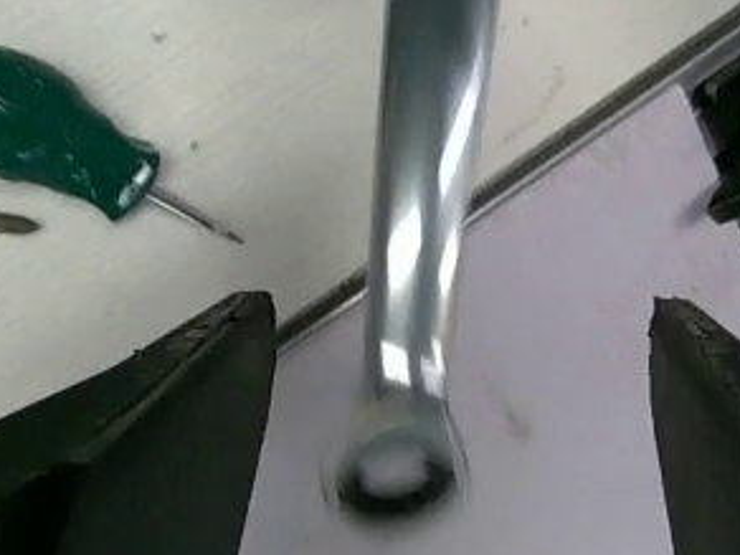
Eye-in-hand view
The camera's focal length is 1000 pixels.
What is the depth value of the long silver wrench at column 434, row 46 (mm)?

I'd estimate 164 mm.

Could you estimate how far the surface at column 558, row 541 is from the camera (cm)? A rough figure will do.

Somewhere near 41 cm.

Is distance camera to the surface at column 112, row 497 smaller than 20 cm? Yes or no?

Yes.

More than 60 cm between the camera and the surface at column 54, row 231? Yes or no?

No.

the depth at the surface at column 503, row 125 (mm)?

I'd say 352 mm.

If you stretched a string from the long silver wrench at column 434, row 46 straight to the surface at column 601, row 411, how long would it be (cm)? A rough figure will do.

I get 26 cm.

